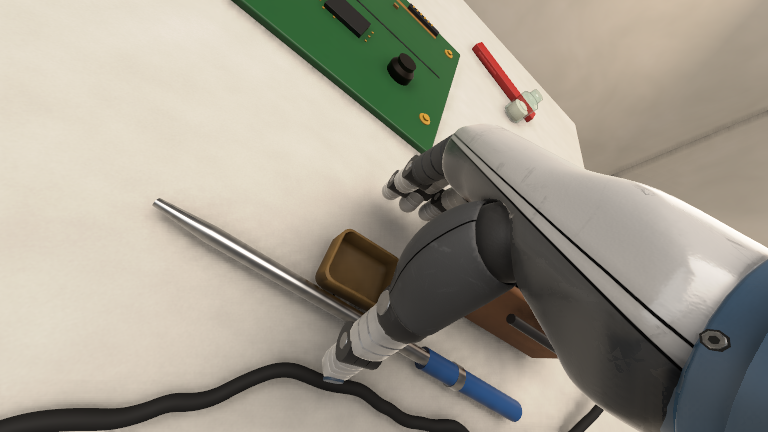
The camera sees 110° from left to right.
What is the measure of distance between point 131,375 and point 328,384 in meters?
0.125

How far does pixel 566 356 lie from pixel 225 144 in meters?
0.285

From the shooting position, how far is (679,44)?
1382mm

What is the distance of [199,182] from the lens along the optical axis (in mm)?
227

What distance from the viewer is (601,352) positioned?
6.5 centimetres

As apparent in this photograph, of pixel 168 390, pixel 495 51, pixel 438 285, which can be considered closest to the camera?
pixel 438 285

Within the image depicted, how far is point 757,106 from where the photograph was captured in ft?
4.852

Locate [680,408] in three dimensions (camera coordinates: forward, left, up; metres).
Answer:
(0.054, -0.059, -0.038)

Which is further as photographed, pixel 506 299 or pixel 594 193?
pixel 506 299

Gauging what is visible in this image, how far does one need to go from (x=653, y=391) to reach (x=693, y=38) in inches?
85.49

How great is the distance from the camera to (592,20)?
4.622 feet

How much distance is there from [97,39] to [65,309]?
0.218 metres

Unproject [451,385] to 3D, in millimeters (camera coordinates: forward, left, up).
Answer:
(270, -67, -169)

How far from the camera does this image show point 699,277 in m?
0.056

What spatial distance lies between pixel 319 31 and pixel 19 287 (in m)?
0.381

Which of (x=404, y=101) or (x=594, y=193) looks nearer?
(x=594, y=193)

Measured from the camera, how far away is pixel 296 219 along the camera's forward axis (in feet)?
0.860

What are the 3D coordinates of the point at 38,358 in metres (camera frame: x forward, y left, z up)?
(0.149, 0.190, -0.078)

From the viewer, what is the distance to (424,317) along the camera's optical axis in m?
0.120

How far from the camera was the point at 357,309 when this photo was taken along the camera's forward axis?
262 millimetres

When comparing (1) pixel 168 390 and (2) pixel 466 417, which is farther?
(2) pixel 466 417

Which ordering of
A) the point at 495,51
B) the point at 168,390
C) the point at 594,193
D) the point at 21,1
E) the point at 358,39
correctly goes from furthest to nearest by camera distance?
the point at 495,51 > the point at 358,39 > the point at 21,1 > the point at 168,390 > the point at 594,193

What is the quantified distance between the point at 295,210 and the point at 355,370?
0.155 metres
